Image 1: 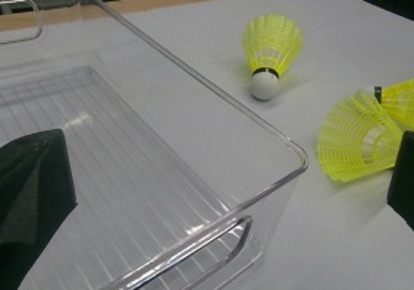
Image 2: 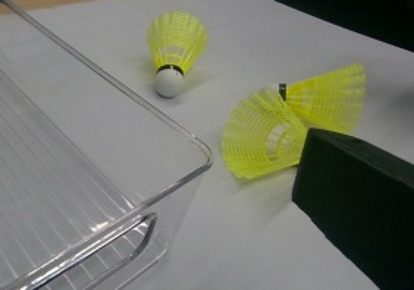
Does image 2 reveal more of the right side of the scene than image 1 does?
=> yes
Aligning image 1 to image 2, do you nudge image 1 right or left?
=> left
